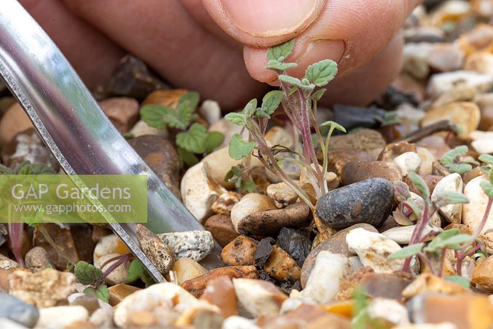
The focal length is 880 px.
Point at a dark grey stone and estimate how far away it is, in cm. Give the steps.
Position in the image: (357, 204)
Opposite edges: (316, 213), (392, 195)
Size in pixels = sqrt((392 - 316)**2 + (213 - 195)**2) = 78 px
True size ~ 1.3 cm
Depth = focal length * true size / size in pixels = 880 * 1.3 / 78 = 14.7 cm
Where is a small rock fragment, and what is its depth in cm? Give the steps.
Position in the image: (374, 250)
Opposite edges: (347, 233), (401, 268)
Size in pixels = sqrt((401 - 347)**2 + (268 - 233)**2) = 64 px
True size ~ 1.0 cm
Depth = focal length * true size / size in pixels = 880 * 1.0 / 64 = 13.8 cm
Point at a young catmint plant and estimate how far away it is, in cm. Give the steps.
Position in the image: (297, 115)
Opposite edges: (291, 40), (300, 198)
Size in pixels = sqrt((300 - 291)**2 + (198 - 40)**2) = 158 px
True size ~ 2.8 cm
Depth = focal length * true size / size in pixels = 880 * 2.8 / 158 = 15.6 cm
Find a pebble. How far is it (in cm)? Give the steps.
Position in the image: (154, 302)
Opposite edges: (114, 312), (191, 294)
Size in pixels = sqrt((191 - 114)**2 + (312 - 294)**2) = 79 px
True size ~ 1.2 cm
Depth = focal length * true size / size in pixels = 880 * 1.2 / 79 = 13.4 cm
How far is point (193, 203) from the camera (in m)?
0.172
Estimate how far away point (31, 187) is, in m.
0.168
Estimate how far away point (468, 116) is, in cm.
20.7
